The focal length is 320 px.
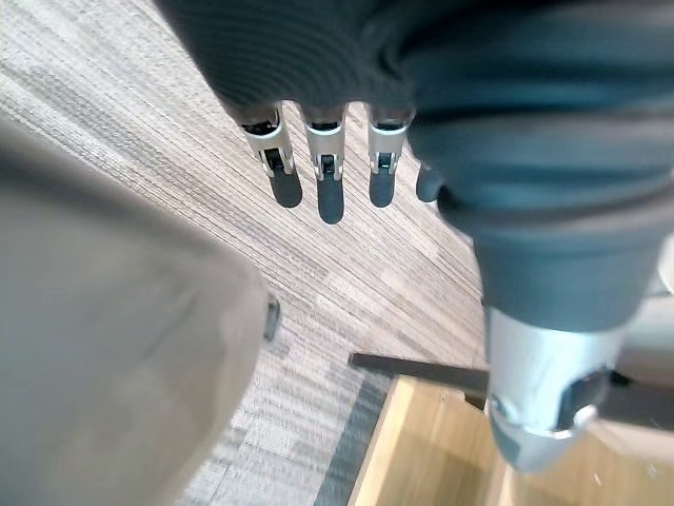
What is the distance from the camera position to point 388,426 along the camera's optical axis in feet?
1.356

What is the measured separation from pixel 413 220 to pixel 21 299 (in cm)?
58.0

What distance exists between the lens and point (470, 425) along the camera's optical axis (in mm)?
456

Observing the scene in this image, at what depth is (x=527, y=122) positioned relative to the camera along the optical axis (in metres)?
0.040

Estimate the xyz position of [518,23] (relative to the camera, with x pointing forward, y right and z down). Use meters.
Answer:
(0.036, 0.020, -0.027)

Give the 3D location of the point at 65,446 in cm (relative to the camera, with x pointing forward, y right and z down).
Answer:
(12.9, -11.5, 7.6)

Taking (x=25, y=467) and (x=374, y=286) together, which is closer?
(x=25, y=467)

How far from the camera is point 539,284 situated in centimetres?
5.0

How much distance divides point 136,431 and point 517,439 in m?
0.167

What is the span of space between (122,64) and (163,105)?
6.0cm

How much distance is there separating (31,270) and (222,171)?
0.333m

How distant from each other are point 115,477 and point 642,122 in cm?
20.7

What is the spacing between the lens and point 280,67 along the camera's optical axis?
0.200 feet

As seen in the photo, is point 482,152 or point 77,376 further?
point 77,376

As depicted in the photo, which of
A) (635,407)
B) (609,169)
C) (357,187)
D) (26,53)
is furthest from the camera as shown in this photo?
(357,187)

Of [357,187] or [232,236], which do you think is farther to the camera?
[357,187]

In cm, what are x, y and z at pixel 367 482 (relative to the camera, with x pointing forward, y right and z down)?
(38.7, 2.6, 26.7)

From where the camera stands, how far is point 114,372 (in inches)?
5.93

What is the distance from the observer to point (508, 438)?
6.9 cm

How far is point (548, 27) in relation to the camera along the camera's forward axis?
0.114 feet

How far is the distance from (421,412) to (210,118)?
492 millimetres

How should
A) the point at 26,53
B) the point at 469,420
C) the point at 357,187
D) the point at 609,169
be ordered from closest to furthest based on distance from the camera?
1. the point at 609,169
2. the point at 26,53
3. the point at 469,420
4. the point at 357,187

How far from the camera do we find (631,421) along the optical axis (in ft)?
0.700
